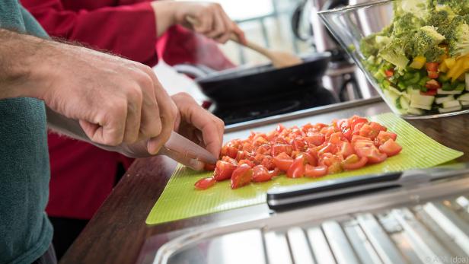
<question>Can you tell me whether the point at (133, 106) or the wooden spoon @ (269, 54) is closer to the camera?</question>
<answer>point at (133, 106)</answer>
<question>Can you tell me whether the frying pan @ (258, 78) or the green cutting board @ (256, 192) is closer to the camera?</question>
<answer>green cutting board</answer>
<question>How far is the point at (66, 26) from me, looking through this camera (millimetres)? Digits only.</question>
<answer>1479</answer>
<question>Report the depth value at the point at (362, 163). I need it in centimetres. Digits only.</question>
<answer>98.6</answer>
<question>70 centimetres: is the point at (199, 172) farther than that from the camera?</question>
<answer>yep</answer>
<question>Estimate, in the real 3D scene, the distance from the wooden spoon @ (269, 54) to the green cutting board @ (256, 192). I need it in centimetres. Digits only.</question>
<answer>71.4</answer>
